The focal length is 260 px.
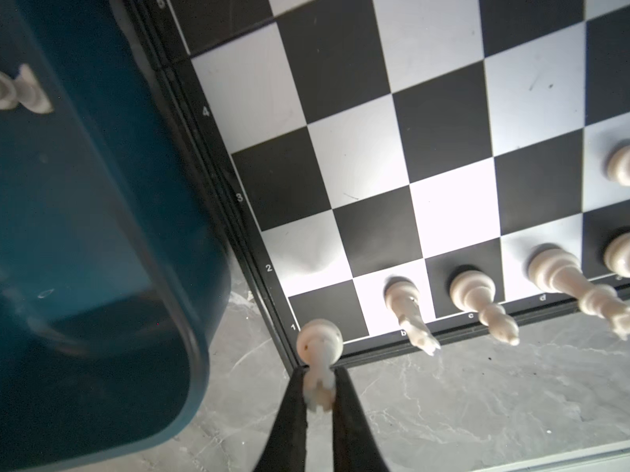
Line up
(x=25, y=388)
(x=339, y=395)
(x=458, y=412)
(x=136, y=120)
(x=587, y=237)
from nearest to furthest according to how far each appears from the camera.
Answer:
(x=339, y=395)
(x=136, y=120)
(x=587, y=237)
(x=25, y=388)
(x=458, y=412)

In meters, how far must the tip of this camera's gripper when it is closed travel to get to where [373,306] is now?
0.054

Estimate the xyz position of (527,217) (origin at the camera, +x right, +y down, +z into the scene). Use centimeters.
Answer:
(9.6, -0.8, 11.8)

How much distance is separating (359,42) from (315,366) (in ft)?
0.365

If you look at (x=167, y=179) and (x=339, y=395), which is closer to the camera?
(x=339, y=395)

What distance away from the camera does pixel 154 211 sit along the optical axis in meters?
0.092

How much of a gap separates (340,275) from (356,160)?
5.3 cm

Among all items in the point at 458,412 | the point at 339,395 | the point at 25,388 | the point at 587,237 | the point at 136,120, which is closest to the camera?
the point at 339,395

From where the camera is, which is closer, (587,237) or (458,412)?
(587,237)

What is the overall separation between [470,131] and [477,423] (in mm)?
196

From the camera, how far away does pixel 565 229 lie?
119 millimetres

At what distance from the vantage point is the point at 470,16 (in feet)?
0.308

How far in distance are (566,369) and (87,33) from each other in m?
0.292

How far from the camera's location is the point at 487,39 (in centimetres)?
9.6

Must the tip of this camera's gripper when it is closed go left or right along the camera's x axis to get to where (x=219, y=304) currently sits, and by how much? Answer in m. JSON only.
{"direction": "left", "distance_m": 0.047}

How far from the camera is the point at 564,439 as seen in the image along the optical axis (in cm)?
19.4

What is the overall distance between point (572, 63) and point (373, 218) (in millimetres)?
92

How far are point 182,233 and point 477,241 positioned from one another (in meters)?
0.130

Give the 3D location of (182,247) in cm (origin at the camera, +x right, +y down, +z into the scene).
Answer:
(-5.1, 0.4, 10.5)

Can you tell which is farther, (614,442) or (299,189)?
(614,442)

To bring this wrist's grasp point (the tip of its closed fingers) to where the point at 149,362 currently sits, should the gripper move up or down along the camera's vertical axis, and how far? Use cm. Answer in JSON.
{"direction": "down", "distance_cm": 1.8}

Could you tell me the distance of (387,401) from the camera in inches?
7.45

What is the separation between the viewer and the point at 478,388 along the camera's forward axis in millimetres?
181

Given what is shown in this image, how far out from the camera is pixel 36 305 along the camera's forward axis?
0.168 m

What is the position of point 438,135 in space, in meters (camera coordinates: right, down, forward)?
(0.051, -0.039, 0.108)

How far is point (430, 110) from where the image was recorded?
4.13 inches

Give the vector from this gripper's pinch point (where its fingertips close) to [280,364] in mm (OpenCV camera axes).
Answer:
(-25, 32, 86)
